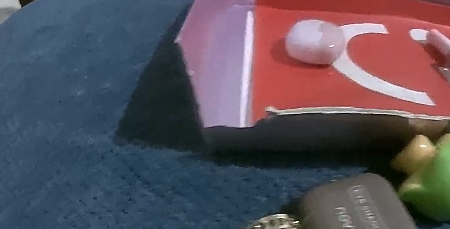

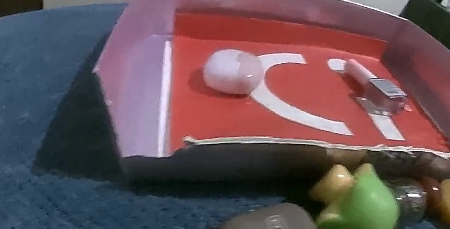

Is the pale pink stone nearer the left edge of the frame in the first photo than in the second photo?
no
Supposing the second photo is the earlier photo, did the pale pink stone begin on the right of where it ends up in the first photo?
no
